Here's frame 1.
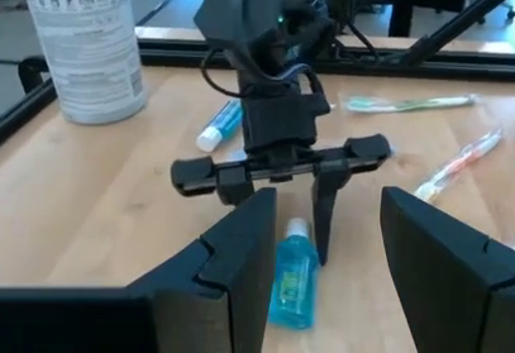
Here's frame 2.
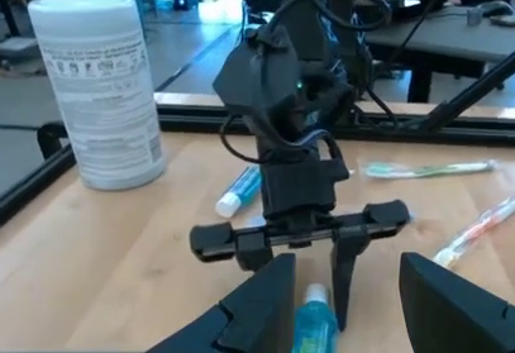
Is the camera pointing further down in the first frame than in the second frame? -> yes
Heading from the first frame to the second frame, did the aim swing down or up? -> up
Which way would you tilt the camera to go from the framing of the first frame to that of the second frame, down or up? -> up
